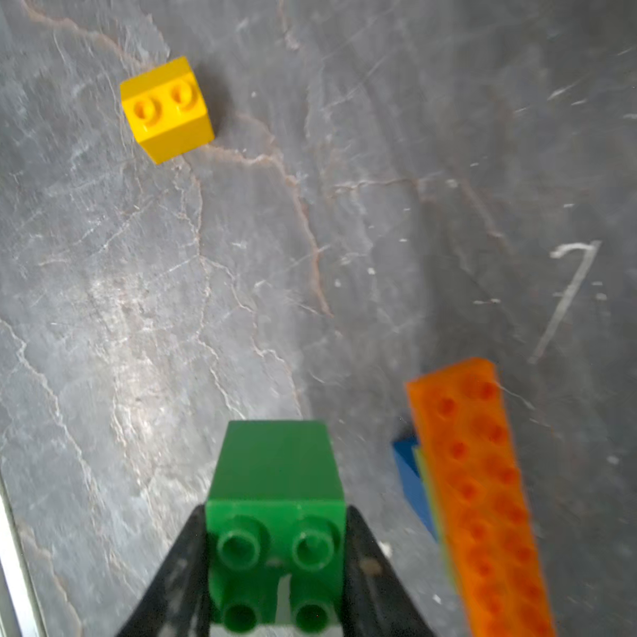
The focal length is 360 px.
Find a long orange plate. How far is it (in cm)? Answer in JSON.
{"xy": [475, 485], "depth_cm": 13.1}
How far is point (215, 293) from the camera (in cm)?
17.9
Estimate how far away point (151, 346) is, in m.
0.180
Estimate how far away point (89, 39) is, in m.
0.164
